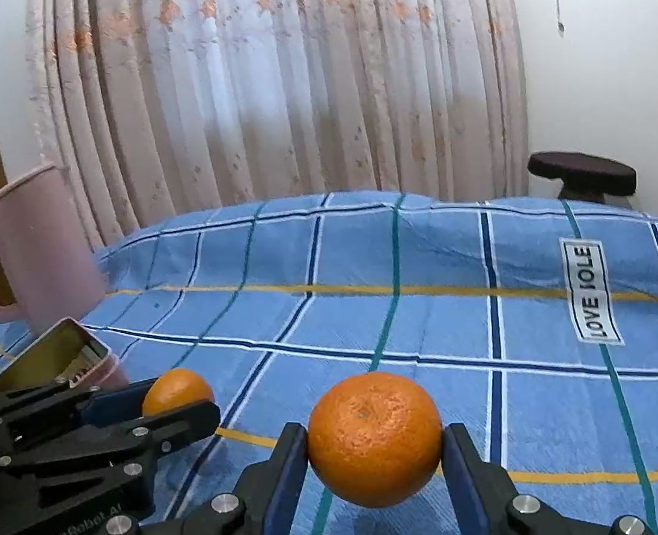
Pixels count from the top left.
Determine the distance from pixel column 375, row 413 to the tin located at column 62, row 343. 34.1 centimetres
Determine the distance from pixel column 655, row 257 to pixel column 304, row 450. 29.3 centimetres
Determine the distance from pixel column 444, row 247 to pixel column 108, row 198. 95.8 centimetres
